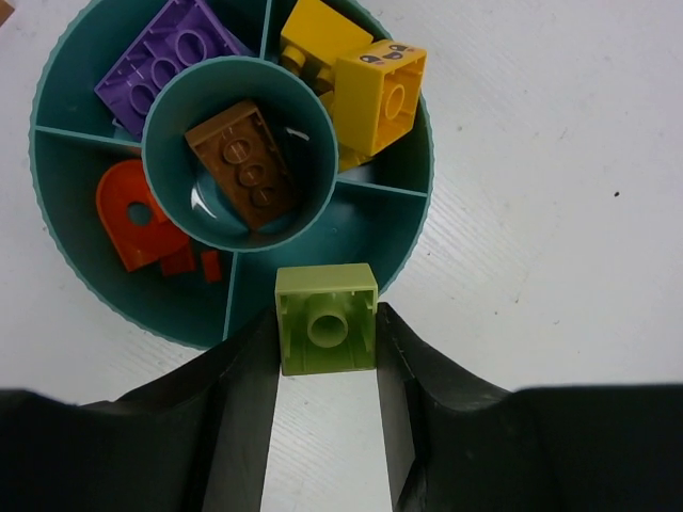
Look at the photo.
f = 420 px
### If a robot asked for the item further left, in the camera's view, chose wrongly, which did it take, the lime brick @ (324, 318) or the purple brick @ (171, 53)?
the lime brick

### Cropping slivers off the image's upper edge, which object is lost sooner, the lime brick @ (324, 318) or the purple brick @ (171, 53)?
the purple brick

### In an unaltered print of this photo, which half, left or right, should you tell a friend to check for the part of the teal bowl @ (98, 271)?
left

